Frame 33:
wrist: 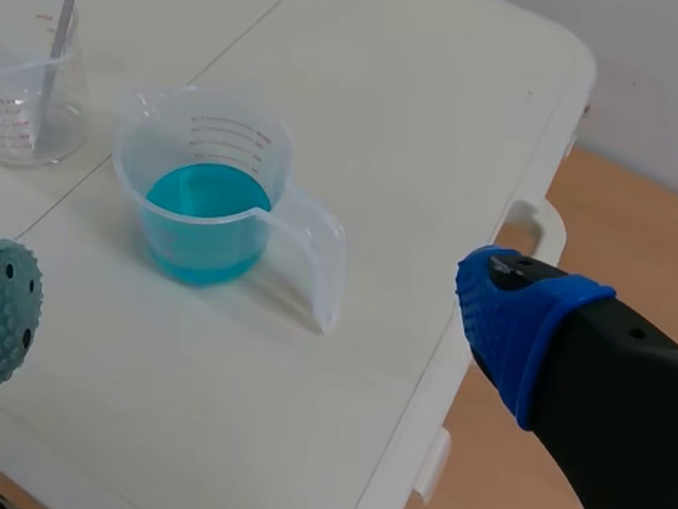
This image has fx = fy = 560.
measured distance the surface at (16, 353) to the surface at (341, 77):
40.7 cm.
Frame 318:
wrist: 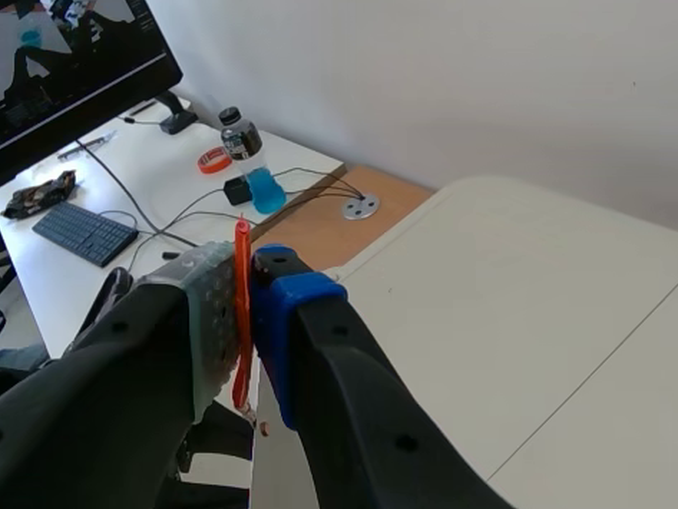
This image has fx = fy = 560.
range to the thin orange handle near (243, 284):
12.3 cm.
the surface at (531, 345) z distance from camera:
48.5 cm.
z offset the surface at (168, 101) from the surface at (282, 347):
155.0 cm.
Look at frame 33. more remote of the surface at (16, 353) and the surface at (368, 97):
The surface at (368, 97).
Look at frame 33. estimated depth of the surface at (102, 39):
44.8 cm.
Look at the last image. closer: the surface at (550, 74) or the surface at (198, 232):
The surface at (550, 74).
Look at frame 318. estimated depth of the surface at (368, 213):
106.6 cm.
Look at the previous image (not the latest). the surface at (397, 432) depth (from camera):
32.2 cm.
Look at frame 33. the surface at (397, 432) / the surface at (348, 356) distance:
5.2 cm.
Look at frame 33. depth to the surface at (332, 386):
32.9 cm.
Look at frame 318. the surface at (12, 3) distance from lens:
116.5 cm.
